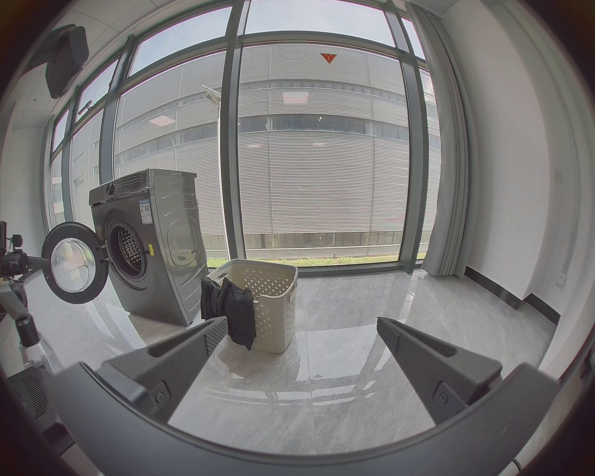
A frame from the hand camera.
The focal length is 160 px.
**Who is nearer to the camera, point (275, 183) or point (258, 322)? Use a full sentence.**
In the depth comparison of point (275, 183) and point (258, 322), the closer one is point (258, 322).

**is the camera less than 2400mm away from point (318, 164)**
Yes

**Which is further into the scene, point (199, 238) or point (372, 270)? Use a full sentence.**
As for point (199, 238) and point (372, 270), the farther away is point (372, 270).

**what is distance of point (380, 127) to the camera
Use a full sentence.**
The image puts point (380, 127) at a depth of 1021mm.

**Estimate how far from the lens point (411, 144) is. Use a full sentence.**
Looking through the camera, point (411, 144) is about 1054mm away.

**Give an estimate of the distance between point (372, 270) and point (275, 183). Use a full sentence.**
Between point (372, 270) and point (275, 183), the distance is 1075mm.

